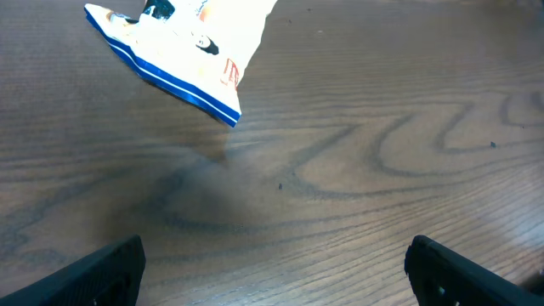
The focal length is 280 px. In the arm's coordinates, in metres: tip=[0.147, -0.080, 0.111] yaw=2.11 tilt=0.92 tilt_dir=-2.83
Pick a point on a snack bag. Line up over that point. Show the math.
Snack bag: at (188, 46)
Spot straight below the gripper: (224, 266)
Error right in the picture ≈ -0.044 m
Error up in the picture ≈ 0.136 m
Picture right, in the arm's axes = (cos(yaw), sin(yaw)) = (cos(2.11), sin(2.11)) = (-0.513, 0.858)
Picture up, in the arm's axes = (-sin(yaw), cos(yaw)) = (-0.858, -0.513)
Move = error right × picture right + error up × picture up = -0.044 × (-0.513, 0.858) + 0.136 × (-0.858, -0.513) = (-0.094, -0.108) m
Goal = tip + move = (0.147, -0.080) + (-0.094, -0.108) = (0.053, -0.188) m
Length of the move = √((-0.094)² + (-0.108)²) = 0.143 m
Lined up before moving (within 0.02 m)? 0.143 ≥ 0.02, so no
